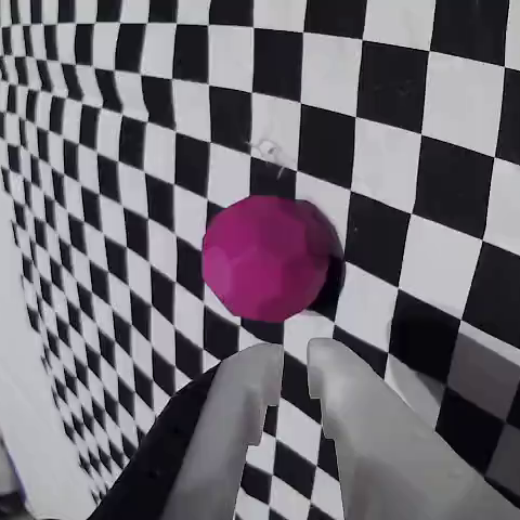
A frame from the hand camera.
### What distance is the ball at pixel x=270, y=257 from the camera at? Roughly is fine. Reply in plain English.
The camera is separated from the ball at pixel x=270, y=257 by 6 in.

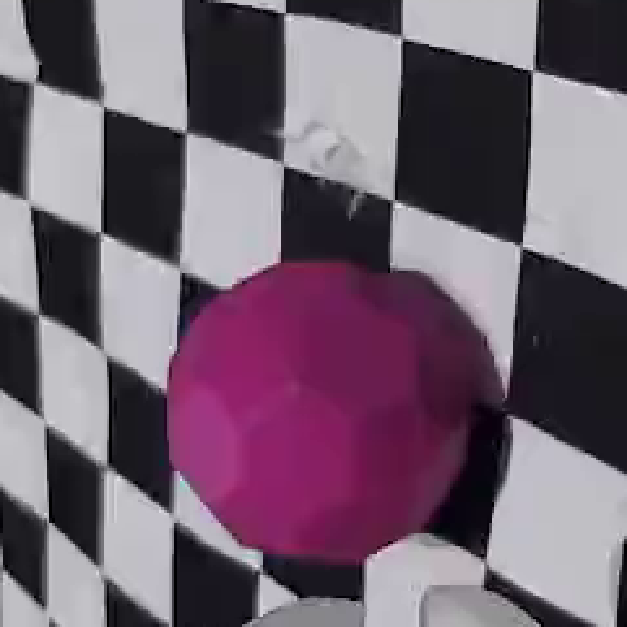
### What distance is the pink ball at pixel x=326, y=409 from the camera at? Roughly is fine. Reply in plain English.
The camera is separated from the pink ball at pixel x=326, y=409 by 6 in.

